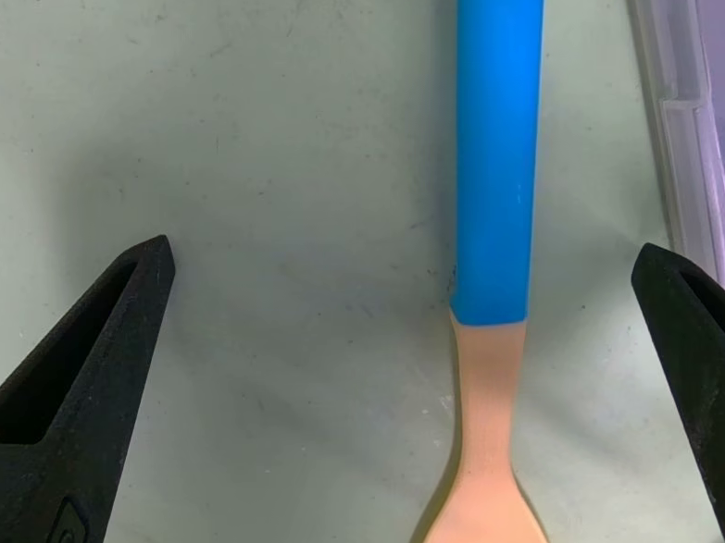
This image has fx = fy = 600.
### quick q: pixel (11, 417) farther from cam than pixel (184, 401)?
no

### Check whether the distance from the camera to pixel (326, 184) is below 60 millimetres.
no

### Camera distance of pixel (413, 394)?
roughly 136 millimetres

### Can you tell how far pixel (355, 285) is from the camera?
roughly 128 millimetres

